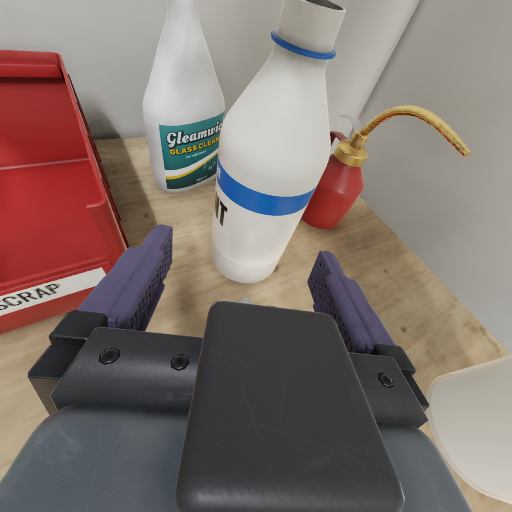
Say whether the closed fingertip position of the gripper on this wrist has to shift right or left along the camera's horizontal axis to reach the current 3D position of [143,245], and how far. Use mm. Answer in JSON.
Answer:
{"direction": "left", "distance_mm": 51}

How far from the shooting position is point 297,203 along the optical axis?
180 mm

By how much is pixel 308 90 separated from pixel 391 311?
0.272 metres

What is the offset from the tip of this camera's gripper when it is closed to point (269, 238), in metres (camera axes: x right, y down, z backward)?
(0.019, -0.016, -0.049)

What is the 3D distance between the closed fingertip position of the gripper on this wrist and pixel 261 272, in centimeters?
10.4

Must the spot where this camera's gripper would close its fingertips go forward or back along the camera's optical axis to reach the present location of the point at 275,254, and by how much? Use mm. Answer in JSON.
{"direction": "forward", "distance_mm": 79}

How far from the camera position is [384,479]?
0.033m

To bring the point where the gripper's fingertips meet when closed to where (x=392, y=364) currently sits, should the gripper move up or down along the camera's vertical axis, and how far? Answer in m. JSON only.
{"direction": "down", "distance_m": 0.035}

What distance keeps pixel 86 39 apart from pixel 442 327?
0.566 m

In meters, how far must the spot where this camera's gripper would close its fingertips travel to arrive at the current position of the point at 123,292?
0.081

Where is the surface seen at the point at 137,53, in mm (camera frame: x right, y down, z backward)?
(-159, -272, -316)

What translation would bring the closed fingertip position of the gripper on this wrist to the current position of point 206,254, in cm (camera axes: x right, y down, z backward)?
(-5.4, -0.2, -13.3)

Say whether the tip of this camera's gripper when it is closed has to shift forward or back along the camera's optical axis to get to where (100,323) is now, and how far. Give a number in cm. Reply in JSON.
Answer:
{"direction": "back", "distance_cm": 8.0}

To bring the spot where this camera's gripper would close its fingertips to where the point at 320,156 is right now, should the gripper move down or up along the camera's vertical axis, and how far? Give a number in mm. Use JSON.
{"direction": "up", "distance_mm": 67}

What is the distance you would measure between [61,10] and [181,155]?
19.4 centimetres

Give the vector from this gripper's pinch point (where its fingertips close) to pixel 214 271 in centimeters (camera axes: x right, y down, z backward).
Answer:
(-4.2, 1.8, -12.2)

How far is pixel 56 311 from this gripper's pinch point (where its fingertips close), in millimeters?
188

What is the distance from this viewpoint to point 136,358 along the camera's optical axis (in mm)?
62

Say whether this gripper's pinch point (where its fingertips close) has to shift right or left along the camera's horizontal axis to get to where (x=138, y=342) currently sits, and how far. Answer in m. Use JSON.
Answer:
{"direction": "left", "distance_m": 0.026}

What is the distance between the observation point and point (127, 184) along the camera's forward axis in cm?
33.0
